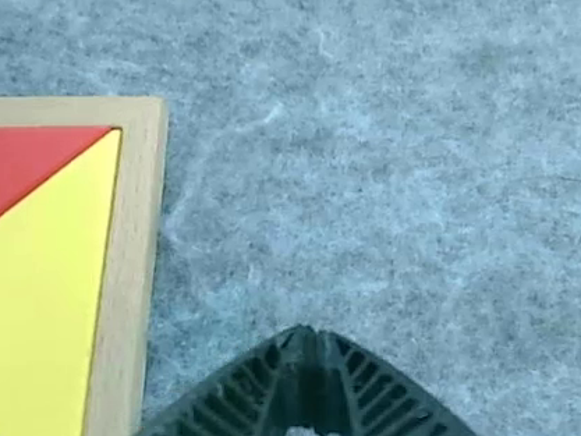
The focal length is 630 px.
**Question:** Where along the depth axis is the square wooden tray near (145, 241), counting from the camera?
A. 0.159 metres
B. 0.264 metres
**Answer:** A

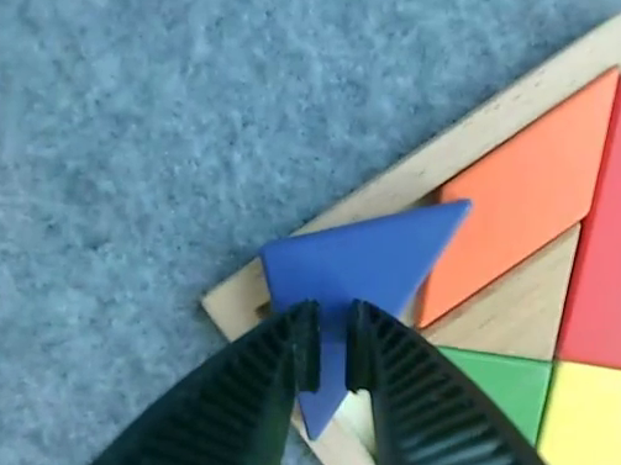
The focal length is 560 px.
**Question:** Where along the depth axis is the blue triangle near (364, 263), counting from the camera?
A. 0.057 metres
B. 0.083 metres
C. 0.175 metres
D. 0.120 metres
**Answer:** D

